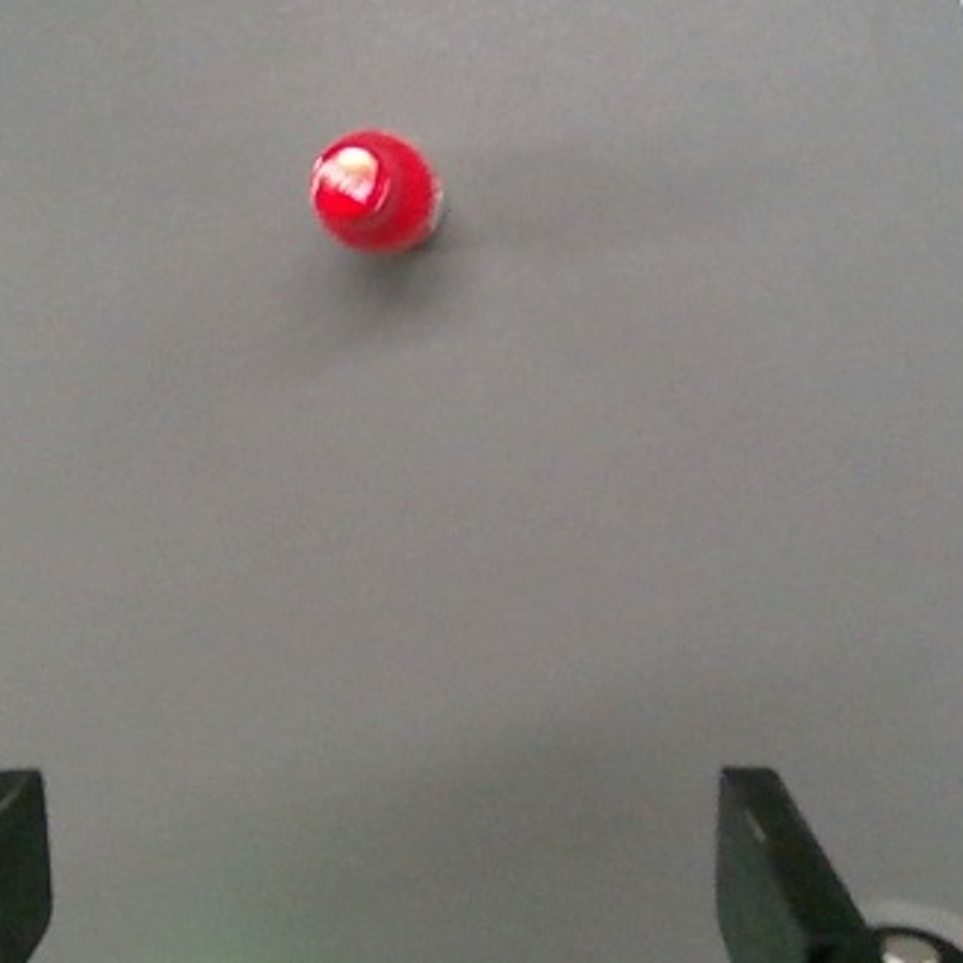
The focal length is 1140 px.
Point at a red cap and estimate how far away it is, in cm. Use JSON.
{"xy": [370, 193], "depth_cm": 44.4}
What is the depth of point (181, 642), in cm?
62.6
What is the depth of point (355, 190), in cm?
44.5
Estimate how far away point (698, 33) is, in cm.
57.3
